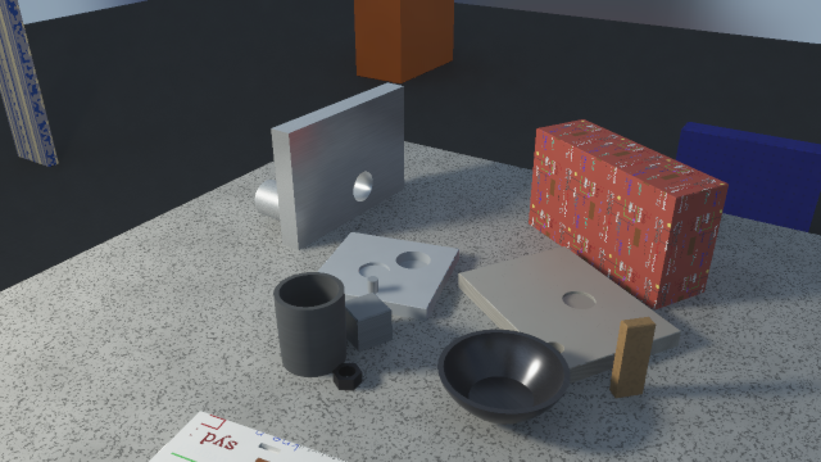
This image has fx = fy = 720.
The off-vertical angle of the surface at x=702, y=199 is 1°.
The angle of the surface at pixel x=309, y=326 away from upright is 0°.
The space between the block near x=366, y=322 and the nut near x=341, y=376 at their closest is 26 mm.
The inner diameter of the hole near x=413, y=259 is 33 mm.
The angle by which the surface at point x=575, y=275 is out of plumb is 90°.
